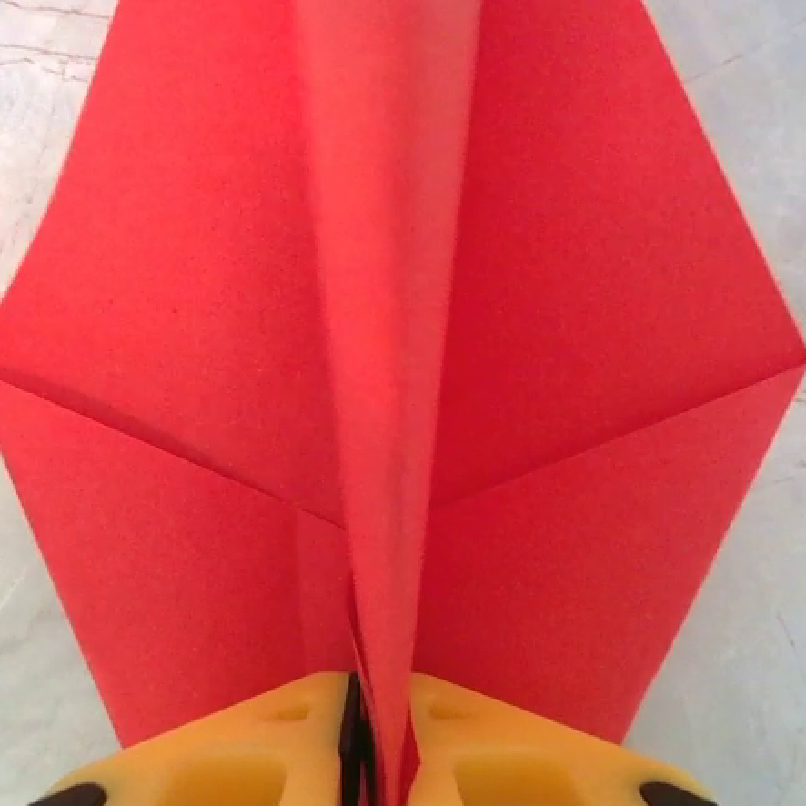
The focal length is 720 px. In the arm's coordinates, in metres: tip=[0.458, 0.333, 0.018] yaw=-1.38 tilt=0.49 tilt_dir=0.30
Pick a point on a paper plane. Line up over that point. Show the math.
Paper plane: at (388, 364)
Spot straight below the gripper: (370, 708)
Gap right in the picture: about 0.003 m
Gap up in the picture: about 0.045 m
Picture right, in the arm's axes = (cos(yaw), sin(yaw)) = (cos(-1.38), sin(-1.38)) = (0.190, -0.982)
Picture up, in the arm's axes = (-sin(yaw), cos(yaw)) = (0.982, 0.190)
Move = gap right * picture right + gap up * picture up = 0.003 * (0.190, -0.982) + 0.045 * (0.982, 0.190) = (0.045, 0.006) m
New position = tip + move = (0.458, 0.333) + (0.045, 0.006) = (0.503, 0.339) m
Length of the move = sqrt(0.045^2 + 0.006^2) = 0.045 m
Lined up before moving (within 0.02 m)? 0.045 >= 0.02, so no
